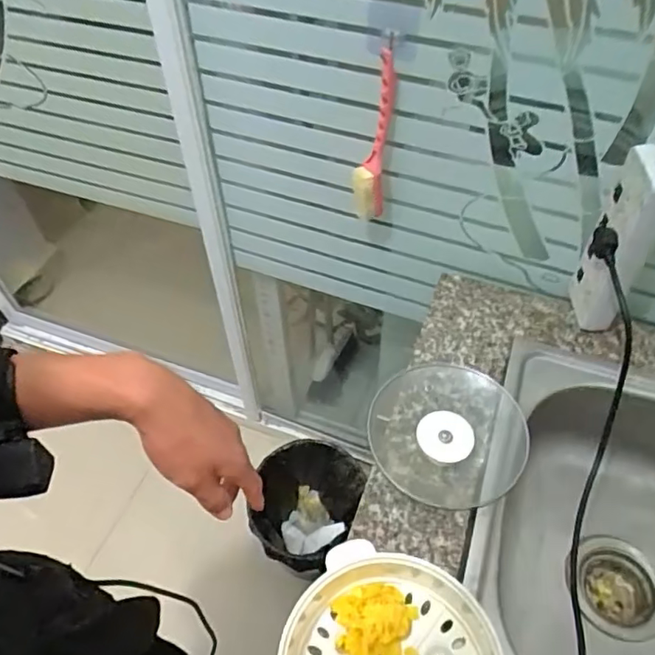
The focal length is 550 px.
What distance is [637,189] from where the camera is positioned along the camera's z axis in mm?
554

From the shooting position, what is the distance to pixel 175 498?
1063 mm

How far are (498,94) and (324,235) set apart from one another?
1.124 feet

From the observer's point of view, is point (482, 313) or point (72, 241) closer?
point (482, 313)

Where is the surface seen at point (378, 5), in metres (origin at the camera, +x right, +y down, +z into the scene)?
(0.053, -0.335, 0.571)

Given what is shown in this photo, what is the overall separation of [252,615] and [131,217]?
1407 mm

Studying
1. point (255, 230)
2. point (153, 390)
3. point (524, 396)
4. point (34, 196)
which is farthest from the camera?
point (34, 196)

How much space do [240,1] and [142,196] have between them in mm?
482

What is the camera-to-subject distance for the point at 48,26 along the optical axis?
814 mm

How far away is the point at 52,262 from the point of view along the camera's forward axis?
2.026 m

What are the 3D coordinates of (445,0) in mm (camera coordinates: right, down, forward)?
(119, -328, 549)

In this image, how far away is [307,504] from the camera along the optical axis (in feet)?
4.267

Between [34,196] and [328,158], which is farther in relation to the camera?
[34,196]

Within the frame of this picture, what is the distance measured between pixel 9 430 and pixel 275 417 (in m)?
1.102

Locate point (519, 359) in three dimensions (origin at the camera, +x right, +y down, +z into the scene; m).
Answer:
(0.233, 0.039, 0.665)

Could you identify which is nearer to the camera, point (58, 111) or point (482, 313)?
point (482, 313)

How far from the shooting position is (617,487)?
70.1cm

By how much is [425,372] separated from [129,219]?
1620 mm

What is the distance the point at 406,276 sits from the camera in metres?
0.859

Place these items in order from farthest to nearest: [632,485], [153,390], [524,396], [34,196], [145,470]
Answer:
[34,196]
[145,470]
[632,485]
[524,396]
[153,390]

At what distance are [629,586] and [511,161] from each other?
0.530 m

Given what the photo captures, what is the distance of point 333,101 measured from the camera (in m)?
0.690

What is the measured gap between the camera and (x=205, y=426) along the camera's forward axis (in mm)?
395
